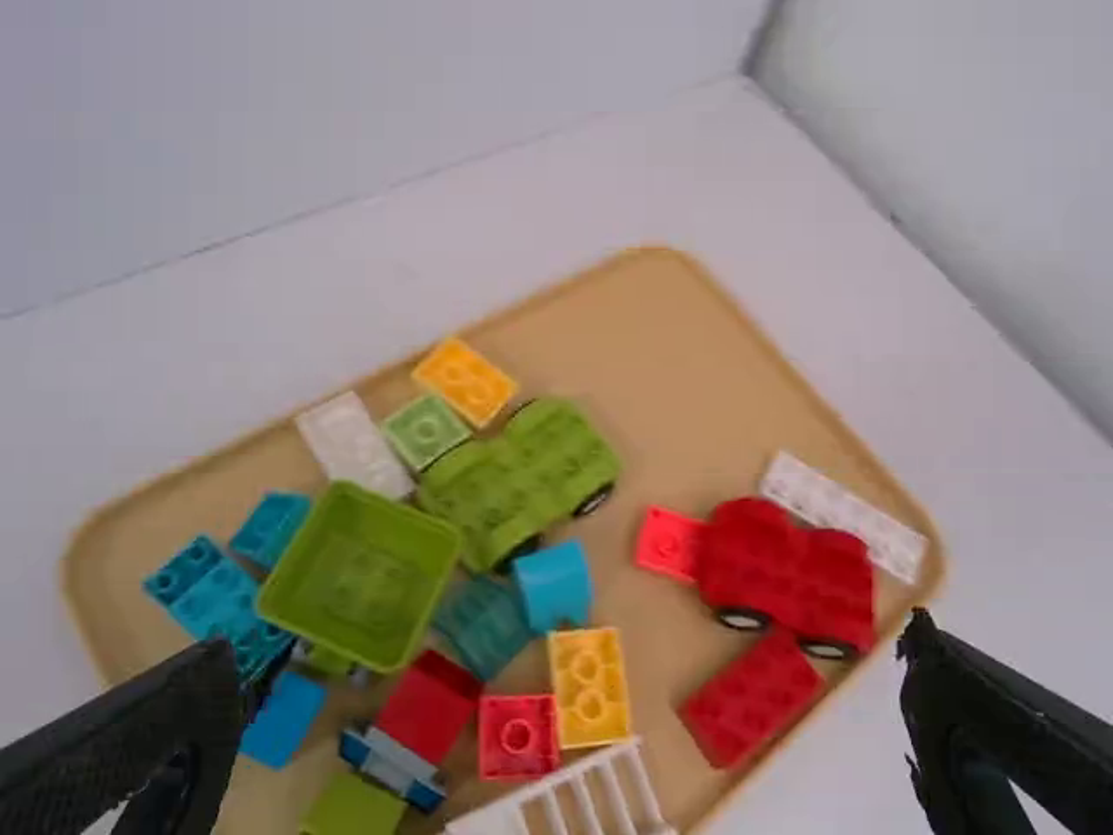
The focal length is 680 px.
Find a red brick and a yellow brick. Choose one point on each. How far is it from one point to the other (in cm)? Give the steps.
Red brick: pixel (517, 736), depth ~ 28.2 cm
Yellow brick: pixel (590, 688), depth ~ 29.7 cm
Offset across the image ~ 3.4 cm
Depth offset = 29.7 - 28.2 = 1.5 cm
Straight-line distance = sqrt(offset across the image**2 + depth offset**2) = sqrt(3.4**2 + 1.5**2) = 3.7 cm
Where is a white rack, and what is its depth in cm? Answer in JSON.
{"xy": [564, 804], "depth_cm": 27.8}
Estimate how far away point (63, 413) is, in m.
0.332
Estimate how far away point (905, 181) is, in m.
0.520
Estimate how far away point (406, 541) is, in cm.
29.5
